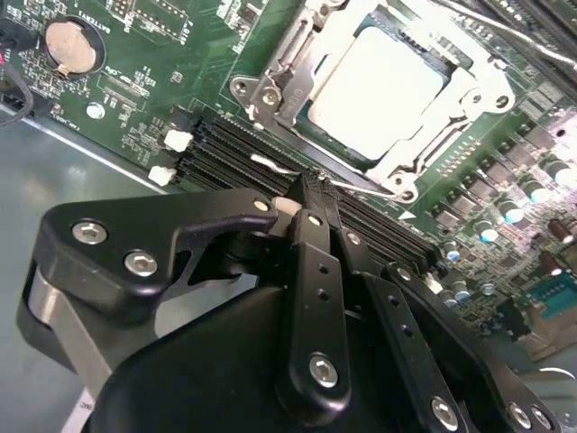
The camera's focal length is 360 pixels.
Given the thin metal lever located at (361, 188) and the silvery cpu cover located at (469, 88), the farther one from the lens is the thin metal lever.
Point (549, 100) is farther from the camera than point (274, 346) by 74 millimeters.
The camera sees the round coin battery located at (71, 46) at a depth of 143 millimeters.
